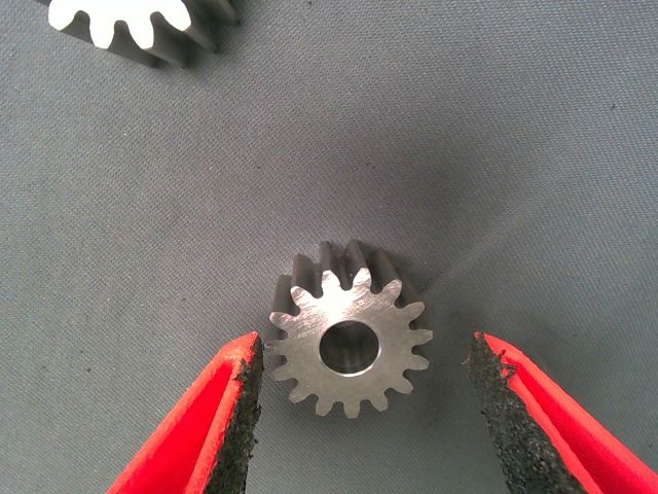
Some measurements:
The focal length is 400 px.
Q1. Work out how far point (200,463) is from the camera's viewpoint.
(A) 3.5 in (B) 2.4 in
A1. (B)

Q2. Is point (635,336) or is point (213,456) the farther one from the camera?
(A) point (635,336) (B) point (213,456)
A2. (A)

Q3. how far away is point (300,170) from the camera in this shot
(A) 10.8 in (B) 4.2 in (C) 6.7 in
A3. (B)

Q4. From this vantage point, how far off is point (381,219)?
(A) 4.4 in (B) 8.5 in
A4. (A)

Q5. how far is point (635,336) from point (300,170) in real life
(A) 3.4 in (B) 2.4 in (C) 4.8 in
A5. (C)

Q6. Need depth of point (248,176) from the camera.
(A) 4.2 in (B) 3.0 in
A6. (A)

